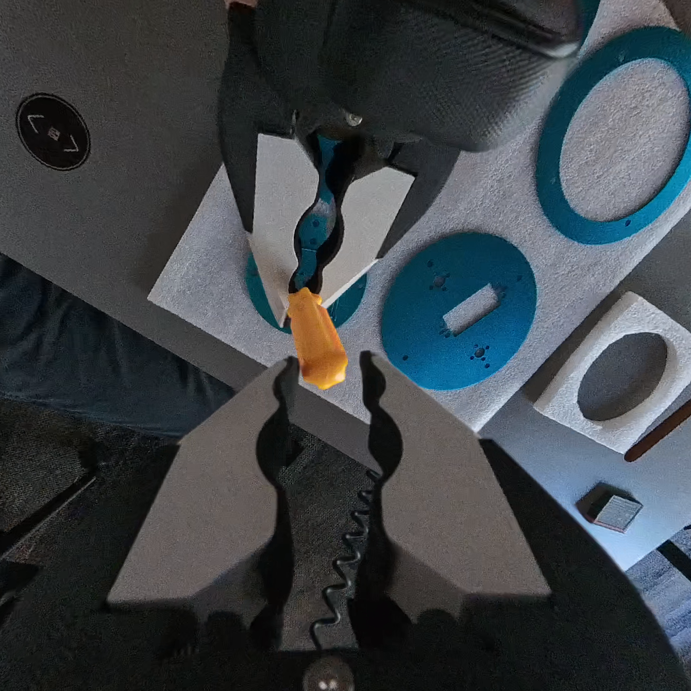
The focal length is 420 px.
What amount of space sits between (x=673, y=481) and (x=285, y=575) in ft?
1.747

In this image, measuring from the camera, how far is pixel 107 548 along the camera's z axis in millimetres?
66

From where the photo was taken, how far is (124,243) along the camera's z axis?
259mm

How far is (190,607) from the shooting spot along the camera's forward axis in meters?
0.057

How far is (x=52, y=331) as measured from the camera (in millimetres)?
391

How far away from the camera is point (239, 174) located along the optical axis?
0.551 feet

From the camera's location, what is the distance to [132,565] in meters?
0.063

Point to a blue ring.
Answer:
(625,135)

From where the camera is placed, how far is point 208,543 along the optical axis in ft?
0.220

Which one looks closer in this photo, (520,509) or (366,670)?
(366,670)

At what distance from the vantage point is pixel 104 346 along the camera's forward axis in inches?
16.36

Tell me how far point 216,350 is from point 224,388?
8.79 inches

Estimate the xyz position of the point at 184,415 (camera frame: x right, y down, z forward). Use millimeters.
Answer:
(-193, 88, 480)

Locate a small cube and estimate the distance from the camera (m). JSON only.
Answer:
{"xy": [612, 510], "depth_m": 0.428}

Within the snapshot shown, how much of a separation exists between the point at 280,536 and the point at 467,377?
0.290m

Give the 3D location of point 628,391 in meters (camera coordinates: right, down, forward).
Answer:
(0.256, 0.046, 0.383)

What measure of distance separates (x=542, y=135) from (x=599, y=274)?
0.370 ft

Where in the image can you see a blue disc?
(256, 288)
